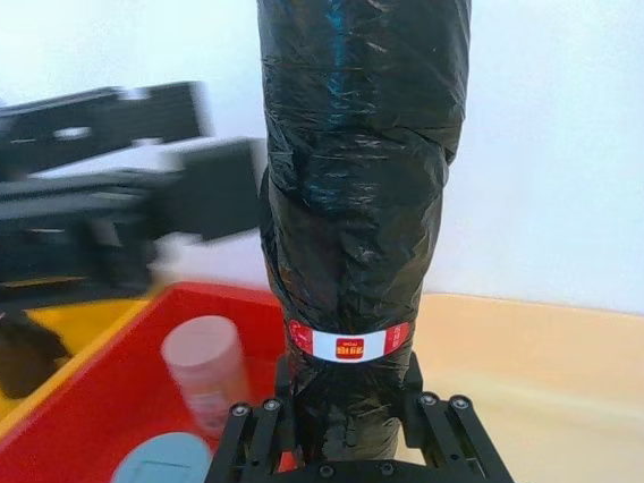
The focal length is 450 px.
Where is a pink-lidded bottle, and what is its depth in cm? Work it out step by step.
Location: (203, 356)
Opposite edges: (181, 390), (243, 359)
Size in pixels = sqrt((243 - 181)**2 + (390 - 359)**2) = 69 px
Actual size ~ 4.6 cm
Distance from the camera = focal length * actual size / size in pixels = 450 * 4.6 / 69 = 30.0 cm
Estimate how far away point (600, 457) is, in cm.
29.5
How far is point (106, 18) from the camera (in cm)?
30.2
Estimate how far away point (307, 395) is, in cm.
14.8
